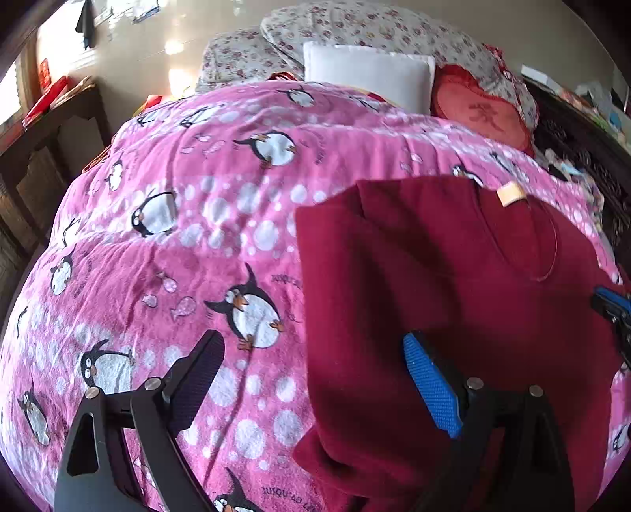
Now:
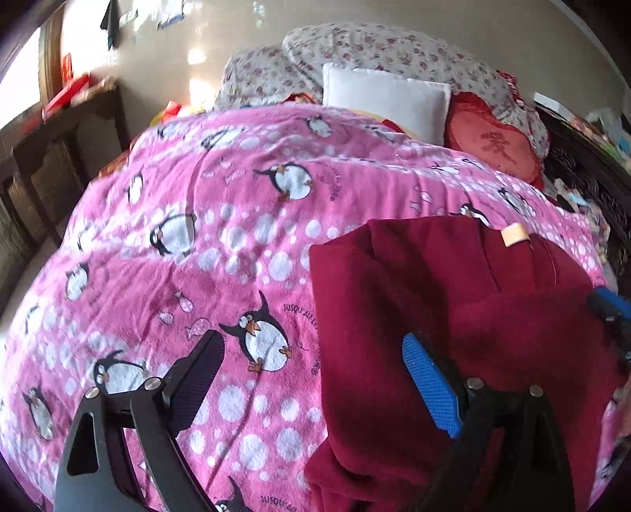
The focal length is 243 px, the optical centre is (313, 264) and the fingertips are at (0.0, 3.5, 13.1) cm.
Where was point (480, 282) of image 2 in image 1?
[478, 242]
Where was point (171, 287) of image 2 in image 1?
[154, 268]
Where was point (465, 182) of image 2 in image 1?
[455, 146]
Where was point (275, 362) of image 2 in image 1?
[266, 337]
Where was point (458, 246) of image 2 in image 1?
[453, 205]
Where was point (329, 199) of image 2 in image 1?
[314, 163]
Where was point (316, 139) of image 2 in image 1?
[297, 109]
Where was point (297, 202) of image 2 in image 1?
[280, 168]
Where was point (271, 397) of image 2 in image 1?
[265, 376]
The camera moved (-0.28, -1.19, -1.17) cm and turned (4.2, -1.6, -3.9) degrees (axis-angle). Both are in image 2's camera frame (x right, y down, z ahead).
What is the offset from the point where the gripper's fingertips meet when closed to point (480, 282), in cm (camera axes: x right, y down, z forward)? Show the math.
Match in image 1: (478, 242)
Lens distortion: too large to triangulate
Estimated depth ≈ 16.4 cm
Right of the camera ≈ 13.6 cm
Down from the camera ≈ 1.5 cm
From the fingertips = (right, down, depth) − fingertips = (13.6, 1.5, 16.4) − (0.0, 3.5, 13.1) = (13.6, -2.0, 3.3) cm
Would the fingertips close on that exact spot? no
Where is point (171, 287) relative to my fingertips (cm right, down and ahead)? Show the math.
Match in image 1: (154, 268)
Lens distortion: too large to triangulate
Estimated depth ≈ 16.8 cm
Right of the camera ≈ -11.2 cm
Down from the camera ≈ 1.8 cm
From the fingertips = (right, down, depth) − fingertips = (-11.2, 1.8, 16.8) − (0.0, 3.5, 13.1) = (-11.2, -1.7, 3.7) cm
Would the fingertips close on that exact spot? no
